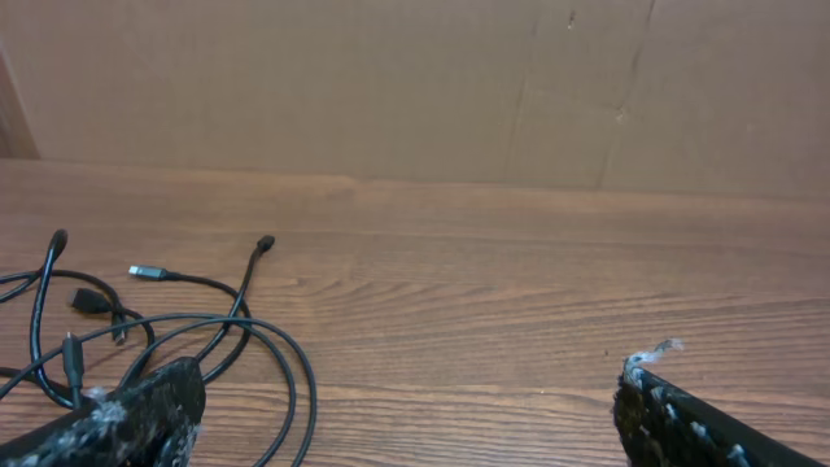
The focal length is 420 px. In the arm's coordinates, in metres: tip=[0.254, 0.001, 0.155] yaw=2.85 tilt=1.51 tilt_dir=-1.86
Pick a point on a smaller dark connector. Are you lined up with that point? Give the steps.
Smaller dark connector: pixel (73, 349)
Going straight down, the gripper lands: below the image
Offset right in the image ≈ -0.199 m
Offset up in the image ≈ 0.118 m
Image right, in the arm's axes = (cos(yaw), sin(yaw)) = (cos(2.85), sin(2.85)) = (-0.958, 0.287)
Image up, in the arm's axes = (-sin(yaw), cos(yaw)) = (-0.287, -0.958)
Move = offset right × image right + offset up × image up = -0.199 × (-0.958, 0.287) + 0.118 × (-0.287, -0.958) = (0.157, -0.170) m
Goal = tip + move = (0.254, 0.001) + (0.157, -0.170) = (0.411, -0.169) m
Distance to move = √(0.157² + (-0.170)²) = 0.231 m
Lined up (within 0.02 m)? 0.231 ≥ 0.02, so no
